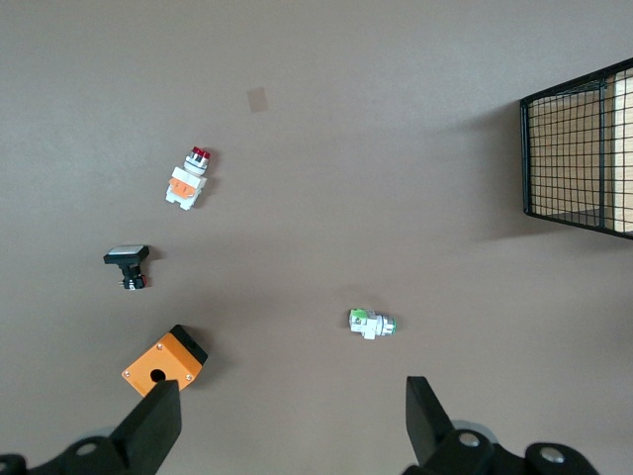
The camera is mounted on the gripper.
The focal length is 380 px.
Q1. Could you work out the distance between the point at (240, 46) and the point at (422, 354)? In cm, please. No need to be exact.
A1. 51 cm

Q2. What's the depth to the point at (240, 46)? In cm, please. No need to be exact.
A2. 50 cm

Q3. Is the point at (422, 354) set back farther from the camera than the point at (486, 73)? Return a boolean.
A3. True

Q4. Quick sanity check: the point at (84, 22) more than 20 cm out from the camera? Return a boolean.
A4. True

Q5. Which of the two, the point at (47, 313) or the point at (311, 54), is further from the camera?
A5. The point at (47, 313)

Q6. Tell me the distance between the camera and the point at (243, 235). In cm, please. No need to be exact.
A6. 55 cm

